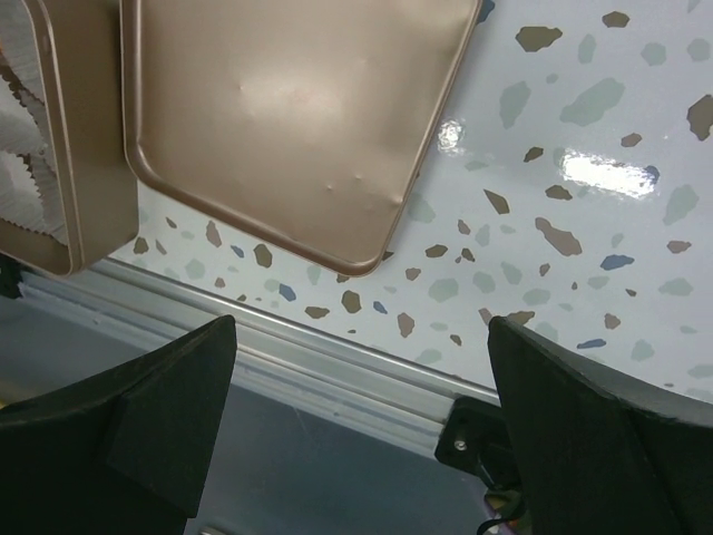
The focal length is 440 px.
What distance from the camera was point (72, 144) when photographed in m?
0.245

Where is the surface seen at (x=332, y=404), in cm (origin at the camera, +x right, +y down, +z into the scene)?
(-2.7, 10.7, 36.2)

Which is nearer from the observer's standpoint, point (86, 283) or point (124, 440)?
point (124, 440)

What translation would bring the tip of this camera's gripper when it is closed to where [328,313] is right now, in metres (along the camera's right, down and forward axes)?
(-0.026, 0.011, 0.170)

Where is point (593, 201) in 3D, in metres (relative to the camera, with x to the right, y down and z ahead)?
(0.119, -0.038, 0.226)

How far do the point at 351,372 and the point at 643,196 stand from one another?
226 millimetres

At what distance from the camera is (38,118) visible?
274 mm

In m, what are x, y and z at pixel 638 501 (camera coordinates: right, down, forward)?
(0.043, 0.036, 0.069)

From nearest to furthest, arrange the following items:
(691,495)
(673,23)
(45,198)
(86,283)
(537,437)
(691,495), (537,437), (673,23), (45,198), (86,283)

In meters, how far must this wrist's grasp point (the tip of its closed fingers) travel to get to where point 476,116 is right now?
0.136

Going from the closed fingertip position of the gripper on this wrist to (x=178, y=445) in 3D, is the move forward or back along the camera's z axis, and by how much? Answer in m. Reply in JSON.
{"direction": "back", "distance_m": 0.046}

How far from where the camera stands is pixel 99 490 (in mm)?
73

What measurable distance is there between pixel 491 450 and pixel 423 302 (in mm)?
131

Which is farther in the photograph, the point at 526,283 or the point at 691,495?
the point at 526,283

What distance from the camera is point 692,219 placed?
216mm

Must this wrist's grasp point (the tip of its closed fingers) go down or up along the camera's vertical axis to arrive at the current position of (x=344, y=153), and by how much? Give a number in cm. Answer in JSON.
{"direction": "up", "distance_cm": 8.8}

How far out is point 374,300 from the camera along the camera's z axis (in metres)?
0.301

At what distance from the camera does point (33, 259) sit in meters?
0.315

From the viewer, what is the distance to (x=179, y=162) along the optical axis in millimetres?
290

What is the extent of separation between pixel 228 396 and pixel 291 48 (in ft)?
0.978

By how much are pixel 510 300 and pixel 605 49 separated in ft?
0.459

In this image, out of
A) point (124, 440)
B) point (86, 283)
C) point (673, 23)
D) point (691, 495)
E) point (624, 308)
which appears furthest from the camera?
point (86, 283)

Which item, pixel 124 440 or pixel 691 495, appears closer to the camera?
pixel 691 495

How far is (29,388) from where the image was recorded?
1.618ft

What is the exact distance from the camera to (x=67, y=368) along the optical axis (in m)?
0.463

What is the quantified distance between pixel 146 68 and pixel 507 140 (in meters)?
0.217

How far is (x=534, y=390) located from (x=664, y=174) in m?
0.164
